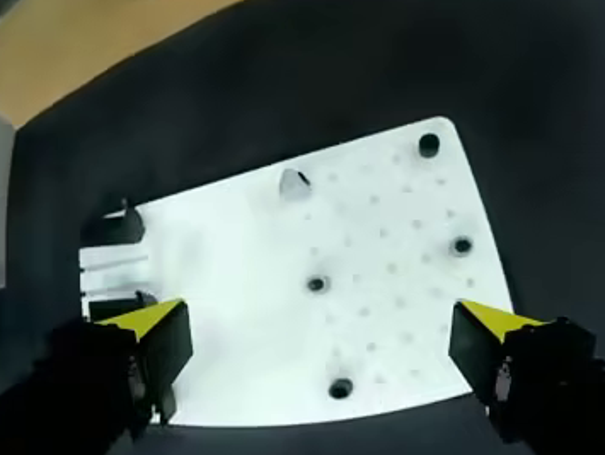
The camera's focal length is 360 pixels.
Any idea how far the spot at pixel (339, 271) is from the spot at pixel (300, 237)?
(A) 54 mm
(B) 31 mm
(C) 10 mm
(D) 18 mm
B
Estimate the real-world distance between the spot at pixel (261, 239) and the spot at pixel (50, 295).
(A) 114 mm
(B) 55 mm
(C) 237 mm
(D) 27 mm
C
Give the 3D distance separating the spot at pixel (357, 140) and the spot at pixel (343, 440).
(A) 335 mm
(B) 184 mm
B
Would you say the spot at pixel (339, 271) is behind the spot at pixel (50, 295), depth-wise, from the camera's view?
(A) No
(B) Yes
A
